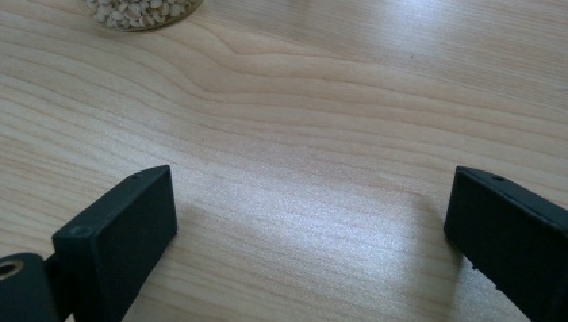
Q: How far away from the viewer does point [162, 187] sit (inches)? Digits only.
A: 3.1
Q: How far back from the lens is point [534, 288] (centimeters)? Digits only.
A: 6.1
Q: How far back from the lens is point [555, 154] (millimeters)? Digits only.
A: 112
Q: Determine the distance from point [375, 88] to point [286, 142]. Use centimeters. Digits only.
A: 4.7
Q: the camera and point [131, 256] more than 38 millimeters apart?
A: Yes
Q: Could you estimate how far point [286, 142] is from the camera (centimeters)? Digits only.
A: 11.4
